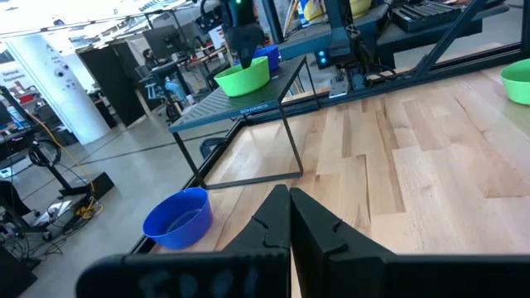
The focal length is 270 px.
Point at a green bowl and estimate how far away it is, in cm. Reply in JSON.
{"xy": [240, 81], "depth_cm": 52.2}
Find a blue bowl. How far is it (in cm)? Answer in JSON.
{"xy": [168, 218], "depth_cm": 49.5}
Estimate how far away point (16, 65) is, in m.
4.379
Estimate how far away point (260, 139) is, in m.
0.700
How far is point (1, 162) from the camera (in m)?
2.282
